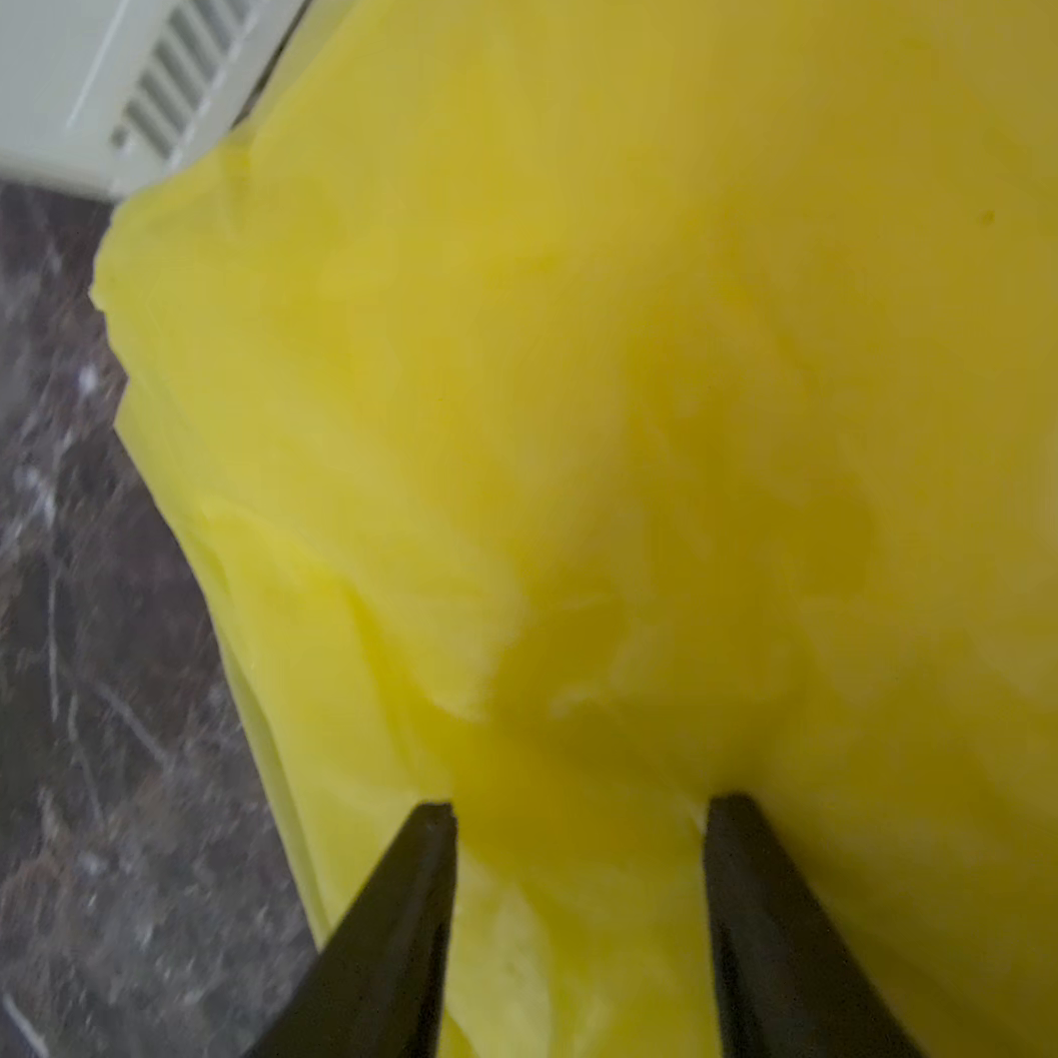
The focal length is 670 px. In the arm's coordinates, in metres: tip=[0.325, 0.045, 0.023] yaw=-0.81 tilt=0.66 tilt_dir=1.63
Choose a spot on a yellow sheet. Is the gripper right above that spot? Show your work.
Yellow sheet: at (829, 321)
Where the gripper would land: (591, 825)
Error right in the image ~ 0.031 m
Error up in the image ~ 0.067 m
Image right, in the arm's axes = (cos(yaw), sin(yaw)) = (cos(-0.81), sin(-0.81)) = (0.689, -0.724)
Image up, in the arm's axes = (-sin(yaw), cos(yaw)) = (0.724, 0.689)
Move = error right * image right + error up * image up = 0.031 * (0.689, -0.724) + 0.067 * (0.724, 0.689) = (0.070, 0.024) m
New position = tip + move = (0.325, 0.045) + (0.070, 0.024) = (0.395, 0.069) m
Distance to move = sqrt(0.070**2 + 0.024**2) = 0.074 m
Lined up (within 0.02 m)? 0.074 >= 0.02, so no
